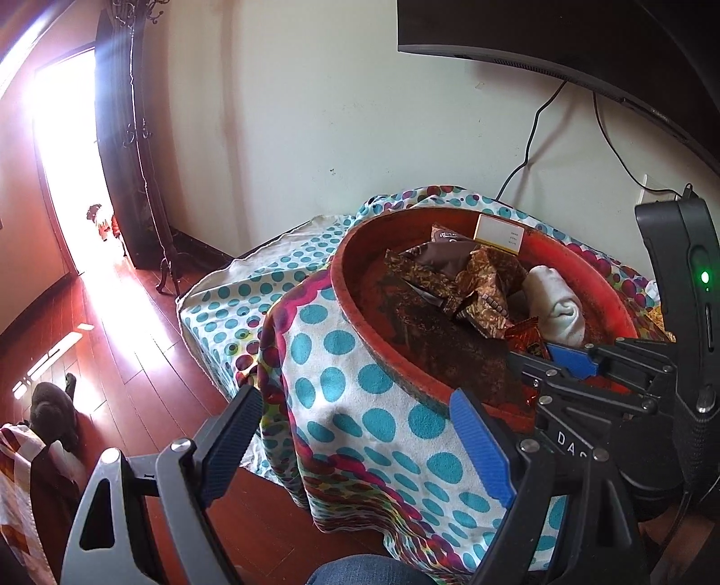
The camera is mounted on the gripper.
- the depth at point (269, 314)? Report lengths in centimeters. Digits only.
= 25.2
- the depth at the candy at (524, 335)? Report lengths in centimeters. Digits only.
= 16.6
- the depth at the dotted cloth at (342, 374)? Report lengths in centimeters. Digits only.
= 19.3
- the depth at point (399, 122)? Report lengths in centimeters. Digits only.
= 51.9
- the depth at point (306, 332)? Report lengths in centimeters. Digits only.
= 22.3
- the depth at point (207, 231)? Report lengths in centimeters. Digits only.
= 138.3
